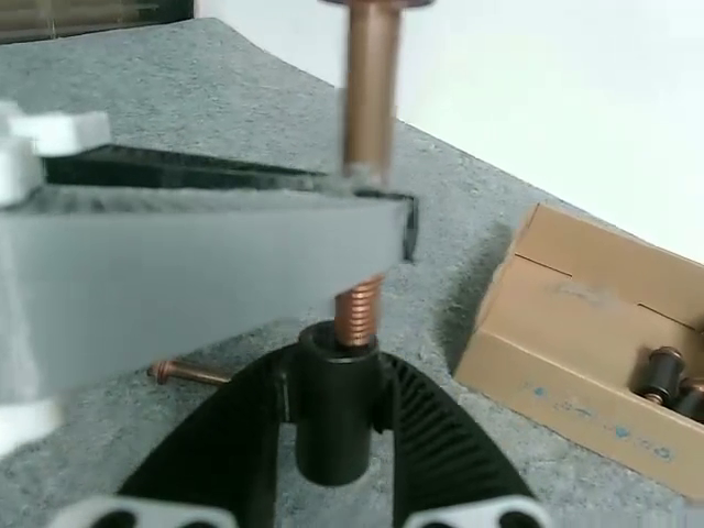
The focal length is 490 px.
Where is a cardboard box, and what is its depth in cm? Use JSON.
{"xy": [583, 297], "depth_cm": 39.3}
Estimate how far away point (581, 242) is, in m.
0.378
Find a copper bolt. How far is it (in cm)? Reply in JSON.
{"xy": [162, 371], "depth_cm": 27.8}
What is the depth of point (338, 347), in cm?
11.3
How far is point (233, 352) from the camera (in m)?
0.305
